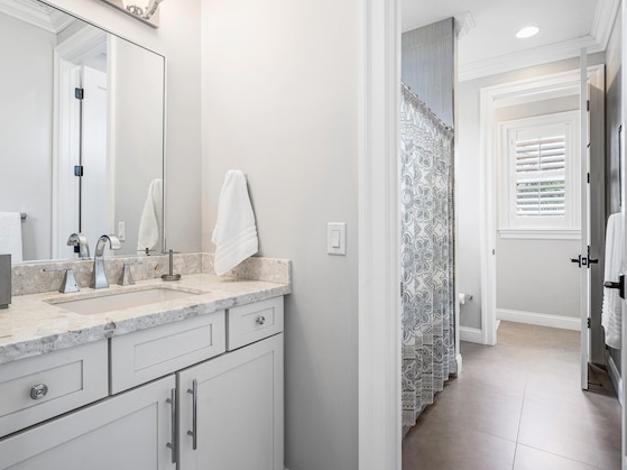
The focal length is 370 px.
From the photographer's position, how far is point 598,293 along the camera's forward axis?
3.04 metres

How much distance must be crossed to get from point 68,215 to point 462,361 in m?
2.97

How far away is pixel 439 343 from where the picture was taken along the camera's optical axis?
2487 mm

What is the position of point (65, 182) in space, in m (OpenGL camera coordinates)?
(-0.97, 0.20, -1.42)

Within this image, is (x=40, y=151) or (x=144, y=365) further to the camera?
(x=40, y=151)

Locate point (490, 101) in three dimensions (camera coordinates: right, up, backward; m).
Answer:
(1.72, 1.29, -3.62)

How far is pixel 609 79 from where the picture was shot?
2840 mm

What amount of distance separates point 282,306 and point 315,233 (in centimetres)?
34

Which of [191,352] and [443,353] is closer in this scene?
[191,352]

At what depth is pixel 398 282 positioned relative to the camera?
1.42m

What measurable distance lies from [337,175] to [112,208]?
98cm

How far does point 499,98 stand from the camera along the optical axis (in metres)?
3.60

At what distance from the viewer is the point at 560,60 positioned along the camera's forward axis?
3.36 m

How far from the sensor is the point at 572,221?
4.10 metres

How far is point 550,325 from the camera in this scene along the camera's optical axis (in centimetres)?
417

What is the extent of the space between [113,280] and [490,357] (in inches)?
119

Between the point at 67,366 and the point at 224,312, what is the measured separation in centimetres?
50

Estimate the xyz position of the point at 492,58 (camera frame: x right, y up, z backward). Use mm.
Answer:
(1713, 1682, -3564)

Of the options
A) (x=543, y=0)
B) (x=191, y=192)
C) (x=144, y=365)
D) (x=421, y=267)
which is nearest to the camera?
(x=144, y=365)

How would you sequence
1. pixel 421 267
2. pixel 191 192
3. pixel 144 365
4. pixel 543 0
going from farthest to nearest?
pixel 543 0
pixel 421 267
pixel 191 192
pixel 144 365

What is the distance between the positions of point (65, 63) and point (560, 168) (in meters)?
4.65

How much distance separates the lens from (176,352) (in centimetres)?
114

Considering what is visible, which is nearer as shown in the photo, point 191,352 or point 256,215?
point 191,352
